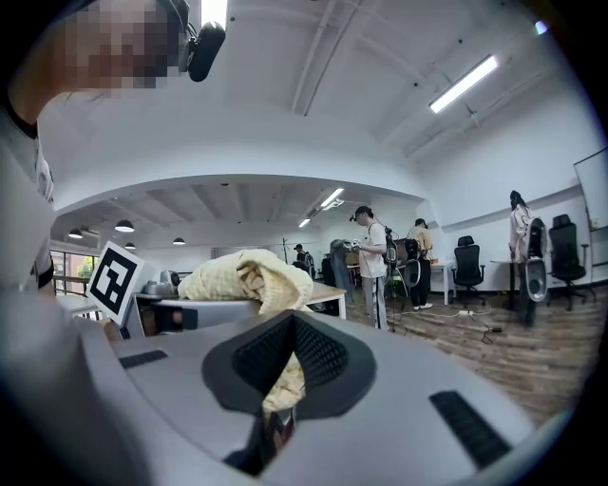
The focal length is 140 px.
Question: Depth of point <176, 206> from the viewer? A rough figure will do.
Answer: 3.8 m.

Question: how much further is point <258, 235> than point <285, 127> from the cam
A rough figure will do.
Answer: 3.4 m.

Question: How far is point <211, 157> located from point <258, 235>? A rough figure will do.
Answer: 3.8 m.

Question: Based on this photo, what's the distance between point <285, 127> and point <176, 206>? A rough figure will do.
Answer: 4.4 m.

Question: Work out how far point <379, 162> is from the camera's viewpoint. A rough figure will do.
Answer: 2.0 m.

Question: Give me the depth of point <366, 116>. A rough figure will do.
Answer: 1.8 m.

